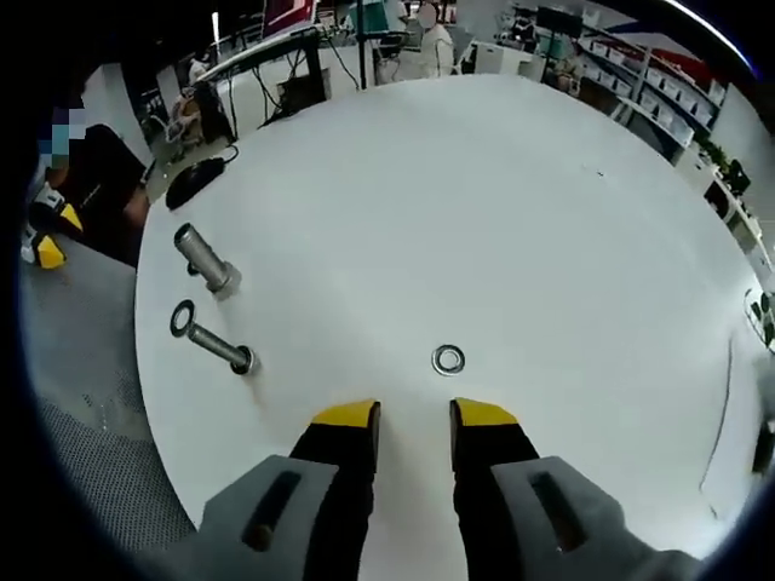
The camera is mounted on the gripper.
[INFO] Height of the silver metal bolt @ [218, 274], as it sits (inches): 2.6
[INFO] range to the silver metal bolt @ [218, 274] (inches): 6.2
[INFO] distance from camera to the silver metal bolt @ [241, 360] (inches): 5.1
